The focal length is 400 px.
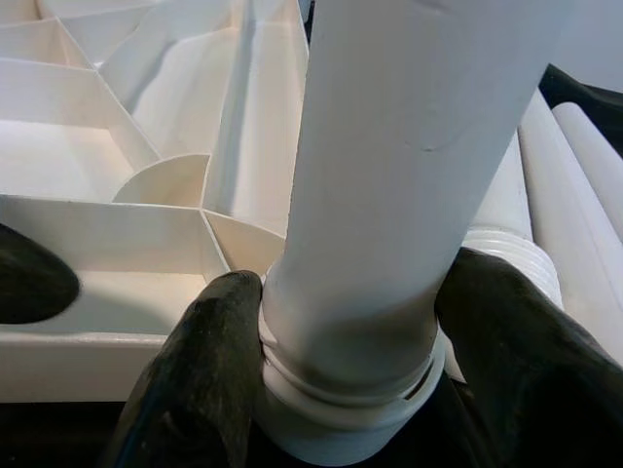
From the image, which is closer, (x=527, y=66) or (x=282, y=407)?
(x=527, y=66)

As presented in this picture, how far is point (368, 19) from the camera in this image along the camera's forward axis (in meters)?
0.055

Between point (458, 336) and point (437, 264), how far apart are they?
16 millimetres

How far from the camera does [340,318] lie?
77 millimetres

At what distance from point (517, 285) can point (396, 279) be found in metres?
0.021

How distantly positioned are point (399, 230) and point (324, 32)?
33 mm

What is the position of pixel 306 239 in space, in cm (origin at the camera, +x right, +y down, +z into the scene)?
(-0.1, 0.2, 7.4)

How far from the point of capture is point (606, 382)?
2.13 inches

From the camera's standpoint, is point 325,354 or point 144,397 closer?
point 144,397

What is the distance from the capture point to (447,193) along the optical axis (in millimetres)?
64

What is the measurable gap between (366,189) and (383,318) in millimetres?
28

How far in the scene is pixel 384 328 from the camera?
7.9 centimetres

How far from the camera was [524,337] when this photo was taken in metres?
0.062

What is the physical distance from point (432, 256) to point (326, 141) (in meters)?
0.028

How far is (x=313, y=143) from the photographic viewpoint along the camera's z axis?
0.067 m

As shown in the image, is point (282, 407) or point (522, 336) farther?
point (282, 407)

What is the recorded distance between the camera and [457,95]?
2.22 inches

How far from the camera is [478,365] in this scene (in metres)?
0.071

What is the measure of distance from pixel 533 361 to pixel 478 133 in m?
0.036

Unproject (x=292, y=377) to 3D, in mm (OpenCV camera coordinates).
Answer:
(-4, 32, 86)

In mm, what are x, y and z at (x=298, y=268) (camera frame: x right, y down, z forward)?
(-3, 7, 77)
